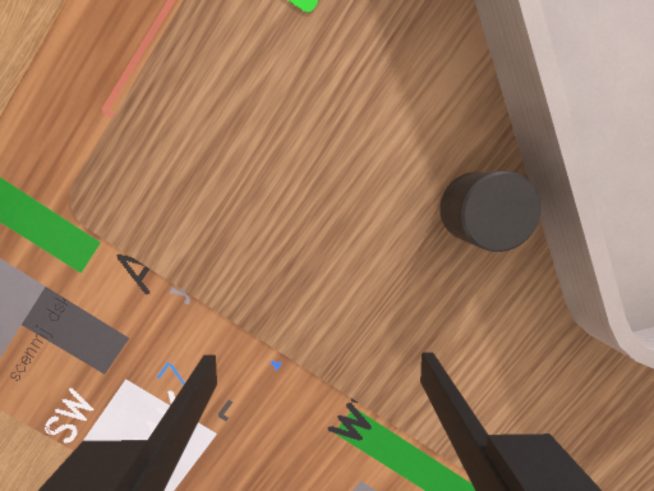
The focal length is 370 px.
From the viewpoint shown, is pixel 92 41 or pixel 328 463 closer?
pixel 92 41

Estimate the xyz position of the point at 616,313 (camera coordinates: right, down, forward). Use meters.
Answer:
(0.116, 0.027, 0.149)

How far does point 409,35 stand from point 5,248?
19.5cm

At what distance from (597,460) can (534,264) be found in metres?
0.114

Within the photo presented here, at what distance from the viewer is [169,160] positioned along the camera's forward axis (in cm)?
15.8

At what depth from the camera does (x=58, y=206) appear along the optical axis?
16.1 centimetres

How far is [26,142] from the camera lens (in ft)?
0.510

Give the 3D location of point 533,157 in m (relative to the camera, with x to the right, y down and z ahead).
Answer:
(0.086, -0.036, 0.155)

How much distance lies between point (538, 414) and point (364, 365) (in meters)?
0.093

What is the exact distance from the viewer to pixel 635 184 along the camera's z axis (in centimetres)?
16.4

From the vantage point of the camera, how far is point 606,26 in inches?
5.96

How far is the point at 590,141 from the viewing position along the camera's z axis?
160 millimetres

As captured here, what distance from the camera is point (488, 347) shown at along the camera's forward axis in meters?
0.179

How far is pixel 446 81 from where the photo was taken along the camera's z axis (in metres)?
0.156

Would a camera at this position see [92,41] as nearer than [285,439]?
Yes

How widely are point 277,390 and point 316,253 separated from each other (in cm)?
7.0
